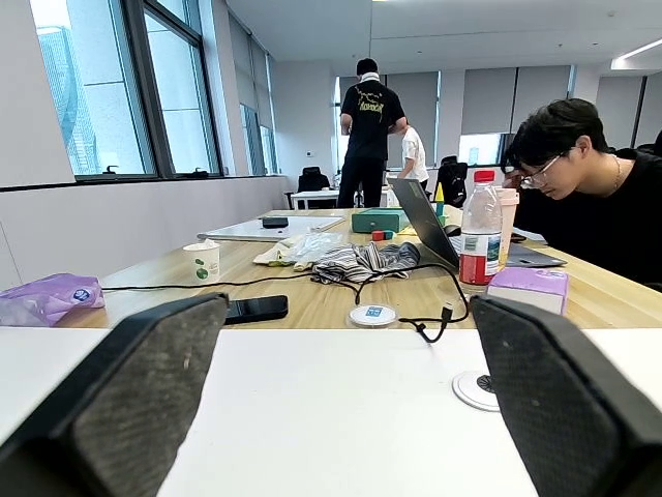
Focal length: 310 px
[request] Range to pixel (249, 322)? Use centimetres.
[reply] 47.5 cm
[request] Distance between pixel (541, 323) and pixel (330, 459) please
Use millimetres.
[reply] 228 mm
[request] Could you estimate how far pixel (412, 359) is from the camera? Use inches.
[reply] 14.0 in
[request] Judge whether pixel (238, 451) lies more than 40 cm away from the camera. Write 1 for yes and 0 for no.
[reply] 0
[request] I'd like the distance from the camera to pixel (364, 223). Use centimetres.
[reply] 104.0 cm
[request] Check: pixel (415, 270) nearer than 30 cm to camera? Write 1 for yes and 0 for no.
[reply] 0
